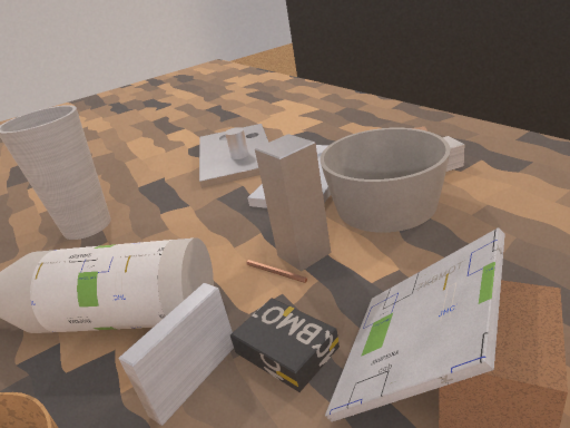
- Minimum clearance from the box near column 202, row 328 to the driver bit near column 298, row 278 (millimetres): 66 mm
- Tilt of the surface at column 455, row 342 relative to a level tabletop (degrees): 42°
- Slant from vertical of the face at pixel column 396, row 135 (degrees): 10°
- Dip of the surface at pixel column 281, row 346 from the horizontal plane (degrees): 0°
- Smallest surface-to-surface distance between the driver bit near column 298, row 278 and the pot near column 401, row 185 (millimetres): 69 mm
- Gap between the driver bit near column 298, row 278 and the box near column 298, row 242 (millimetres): 6 mm
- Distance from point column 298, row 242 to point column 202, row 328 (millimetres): 98 mm
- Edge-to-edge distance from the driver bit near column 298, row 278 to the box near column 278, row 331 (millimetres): 35 mm
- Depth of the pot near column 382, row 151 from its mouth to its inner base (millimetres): 48 mm
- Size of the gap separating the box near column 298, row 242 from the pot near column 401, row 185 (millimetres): 27 mm
